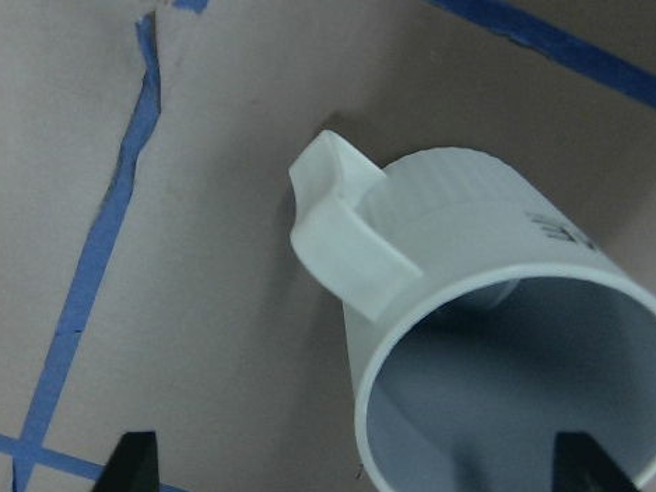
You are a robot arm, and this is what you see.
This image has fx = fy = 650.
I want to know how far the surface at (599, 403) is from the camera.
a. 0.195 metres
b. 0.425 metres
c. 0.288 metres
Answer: a.
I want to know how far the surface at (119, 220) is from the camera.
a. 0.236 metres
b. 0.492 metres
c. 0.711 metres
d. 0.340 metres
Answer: a.
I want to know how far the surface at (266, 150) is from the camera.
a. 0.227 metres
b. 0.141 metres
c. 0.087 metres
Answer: a.
